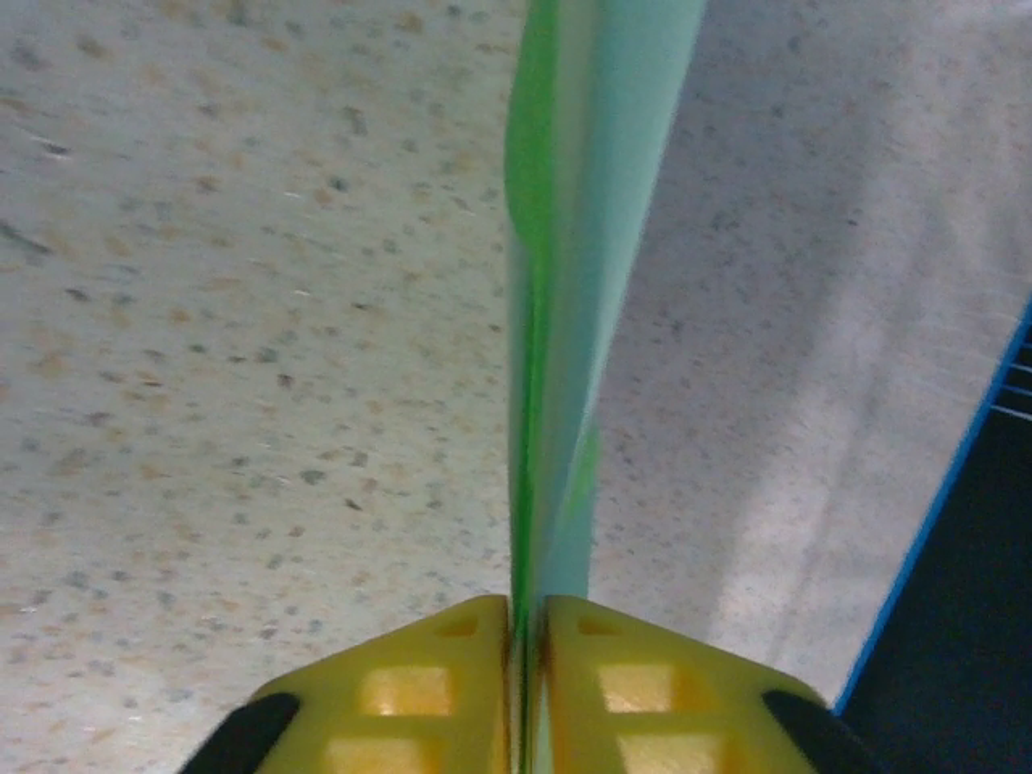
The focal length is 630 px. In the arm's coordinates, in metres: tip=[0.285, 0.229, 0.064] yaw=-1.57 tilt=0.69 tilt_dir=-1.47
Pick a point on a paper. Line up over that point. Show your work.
Paper: at (603, 63)
Going straight down, the gripper lands at: (364, 485)
Offset right in the image: about 0.065 m
Offset up in the image: about 0.081 m
Image right, in the arm's axes = (cos(yaw), sin(yaw)) = (cos(-1.57), sin(-1.57)) = (0.001, -1.000)
Image up, in the arm's axes = (-sin(yaw), cos(yaw)) = (1.000, 0.001)
Move = offset right * image right + offset up * image up = 0.065 * (0.001, -1.000) + 0.081 * (1.000, 0.001) = (0.081, -0.065) m
New position = tip + move = (0.285, 0.229) + (0.081, -0.065) = (0.366, 0.164) m
Length of the move = sqrt(0.081^2 + (-0.065)^2) = 0.104 m
Already lined up (within 0.02 m)? 0.104 >= 0.02, so no
